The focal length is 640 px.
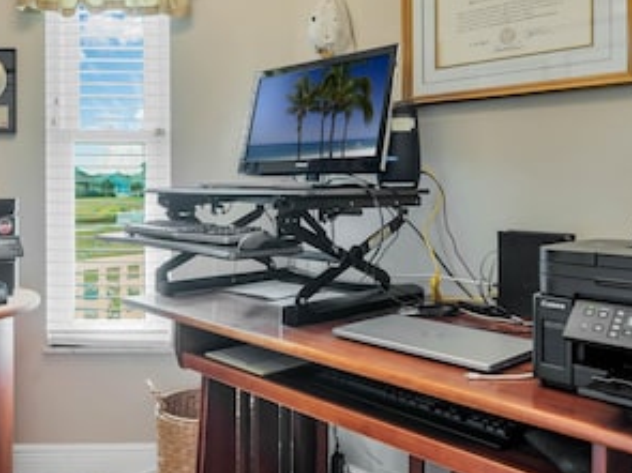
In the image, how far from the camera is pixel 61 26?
7.71 ft

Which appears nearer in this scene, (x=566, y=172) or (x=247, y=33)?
(x=566, y=172)

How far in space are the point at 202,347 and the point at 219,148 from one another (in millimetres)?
930

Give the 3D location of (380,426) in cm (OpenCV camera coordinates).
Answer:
(12, 40, 143)

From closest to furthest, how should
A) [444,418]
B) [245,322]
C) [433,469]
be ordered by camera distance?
[444,418], [245,322], [433,469]

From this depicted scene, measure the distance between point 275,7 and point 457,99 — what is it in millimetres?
902

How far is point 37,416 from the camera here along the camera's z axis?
2.45 m

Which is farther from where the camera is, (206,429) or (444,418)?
(206,429)

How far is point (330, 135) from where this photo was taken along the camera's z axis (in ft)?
6.02

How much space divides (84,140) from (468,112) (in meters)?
1.42

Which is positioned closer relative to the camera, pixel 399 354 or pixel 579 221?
pixel 399 354

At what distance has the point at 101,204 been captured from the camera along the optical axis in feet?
8.10

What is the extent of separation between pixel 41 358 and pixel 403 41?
1.81 m

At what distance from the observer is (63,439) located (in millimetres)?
2477

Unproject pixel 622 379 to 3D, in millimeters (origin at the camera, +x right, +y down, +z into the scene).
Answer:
(478, 226, 1166)

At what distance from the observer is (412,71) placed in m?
2.17

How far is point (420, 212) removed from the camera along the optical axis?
222 centimetres

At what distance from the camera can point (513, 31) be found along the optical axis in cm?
194

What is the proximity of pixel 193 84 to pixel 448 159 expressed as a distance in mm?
1023

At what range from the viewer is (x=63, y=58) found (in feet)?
7.75

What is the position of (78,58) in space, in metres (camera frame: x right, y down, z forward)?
(-0.94, -0.71, 2.38)

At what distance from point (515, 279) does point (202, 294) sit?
89cm

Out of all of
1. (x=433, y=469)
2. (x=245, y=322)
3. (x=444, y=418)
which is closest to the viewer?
(x=444, y=418)
